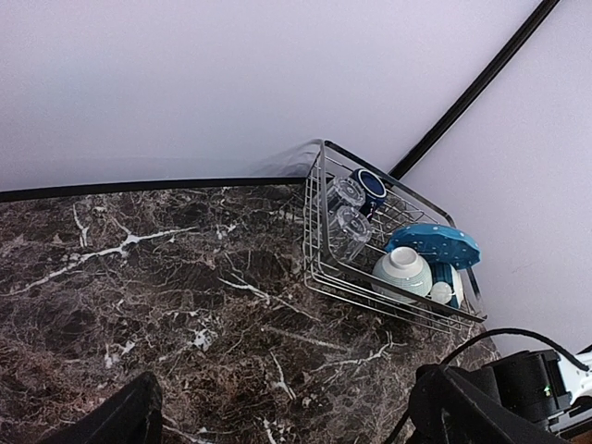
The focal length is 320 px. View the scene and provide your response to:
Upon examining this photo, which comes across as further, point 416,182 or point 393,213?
point 416,182

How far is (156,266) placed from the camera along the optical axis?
38.9 cm

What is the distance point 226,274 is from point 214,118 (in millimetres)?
232

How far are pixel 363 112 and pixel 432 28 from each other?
23.2cm

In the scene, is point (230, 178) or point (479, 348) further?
point (479, 348)

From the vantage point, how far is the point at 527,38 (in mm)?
592

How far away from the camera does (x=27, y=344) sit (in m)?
0.24

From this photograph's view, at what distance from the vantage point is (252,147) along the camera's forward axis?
557 mm

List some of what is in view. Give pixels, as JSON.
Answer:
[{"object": "rack", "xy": [319, 268]}]

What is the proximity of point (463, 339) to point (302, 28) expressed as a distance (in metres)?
0.72

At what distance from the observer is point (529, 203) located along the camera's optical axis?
2.210 ft

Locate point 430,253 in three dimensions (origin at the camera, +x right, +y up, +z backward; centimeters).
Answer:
(25.8, -5.6, -53.5)

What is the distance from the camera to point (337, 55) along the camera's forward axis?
0.46 m

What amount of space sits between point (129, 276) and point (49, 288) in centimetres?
10.6

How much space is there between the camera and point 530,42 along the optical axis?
0.59 metres

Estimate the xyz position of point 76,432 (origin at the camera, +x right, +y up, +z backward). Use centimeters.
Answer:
(-4.9, -4.8, -5.1)

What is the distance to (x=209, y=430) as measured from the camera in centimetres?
29.3

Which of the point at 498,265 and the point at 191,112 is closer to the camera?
the point at 191,112
